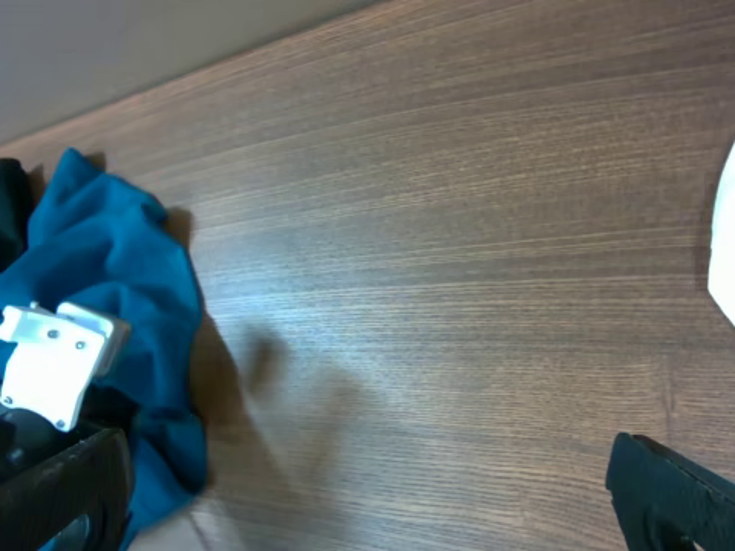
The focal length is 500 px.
pixel (118, 68)/pixel (637, 270) closer to camera: pixel (637, 270)
pixel (412, 189) depth from viewpoint (centimeters): 35.4
true distance pixel (118, 68) to pixel (437, 293) (centimeters): 39.4
depth to pixel (68, 462) (centimeters): 7.7
pixel (437, 293) depth value (centimeters): 33.0
est. distance pixel (412, 189) to pixel (637, 270) (centimeters): 15.5
pixel (703, 60) camera distance (centimeters): 28.1
